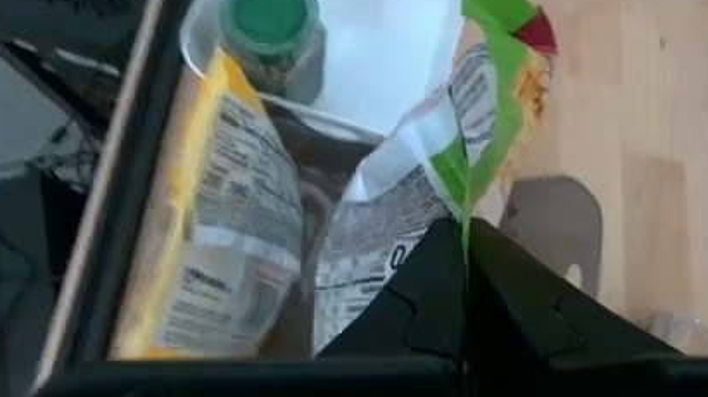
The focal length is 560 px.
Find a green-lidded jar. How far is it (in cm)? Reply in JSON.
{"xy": [271, 28], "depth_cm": 25.0}
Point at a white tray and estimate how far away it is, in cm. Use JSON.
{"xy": [391, 12], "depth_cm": 38.6}
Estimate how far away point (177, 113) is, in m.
0.336
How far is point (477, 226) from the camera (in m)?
0.100
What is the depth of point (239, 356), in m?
0.244
